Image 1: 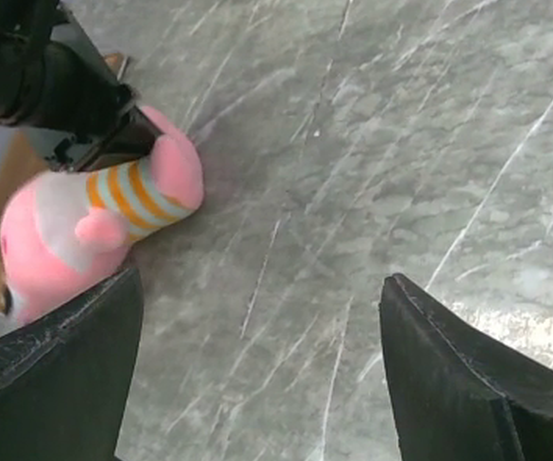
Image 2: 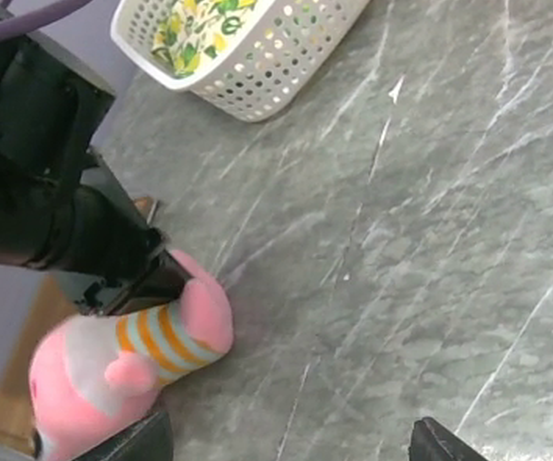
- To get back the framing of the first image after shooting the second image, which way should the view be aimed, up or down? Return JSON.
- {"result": "down"}
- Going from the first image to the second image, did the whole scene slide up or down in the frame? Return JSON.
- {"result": "down"}
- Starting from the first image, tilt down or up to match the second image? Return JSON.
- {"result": "up"}
